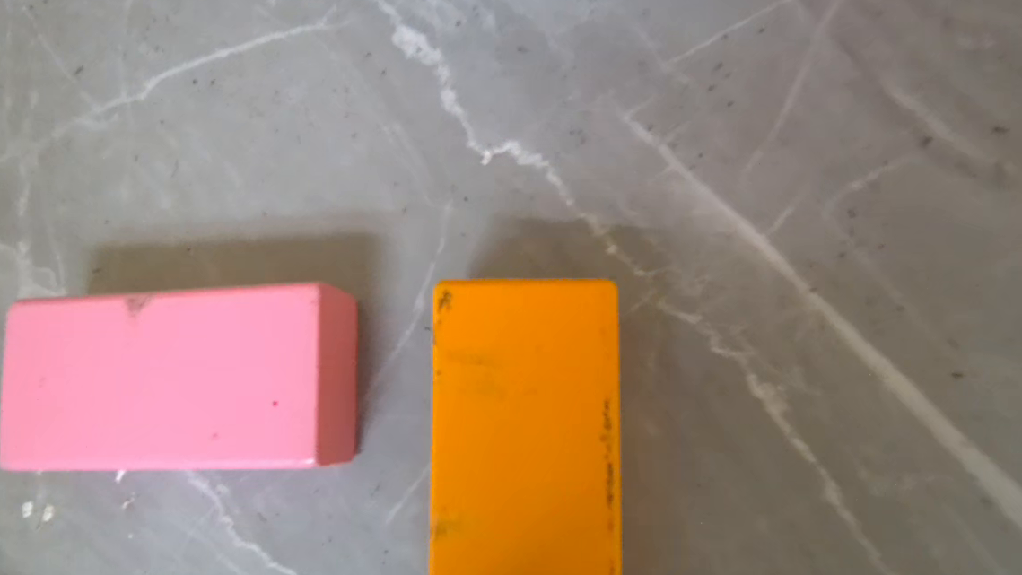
Q1. Need depth of the flat pink wooden block at (174,374) from the camera. Roughly is fine.
A1. 10 cm

Q2. How much does the flat pink wooden block at (174,374) measure along its longest side? Roughly is fine.
A2. 6 cm

Q3. Taking depth into account, what's the distance between the flat orange wooden block at (524,446) and the flat pink wooden block at (174,374)? Roughly is fine.
A3. 6 cm

